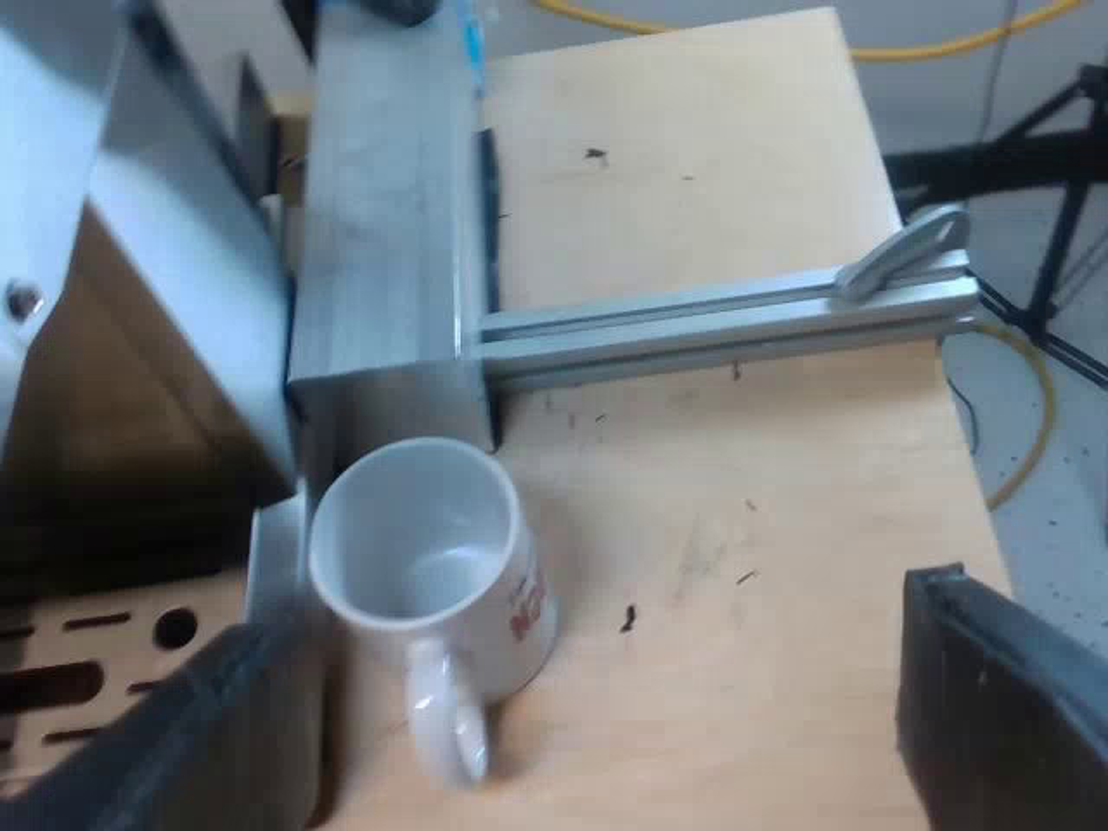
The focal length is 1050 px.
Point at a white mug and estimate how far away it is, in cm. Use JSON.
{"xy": [433, 565], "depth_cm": 47.0}
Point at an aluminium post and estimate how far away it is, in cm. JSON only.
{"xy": [381, 225], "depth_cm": 51.3}
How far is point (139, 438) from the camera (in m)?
0.43
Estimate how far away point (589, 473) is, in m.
0.51
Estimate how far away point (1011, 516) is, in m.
1.28
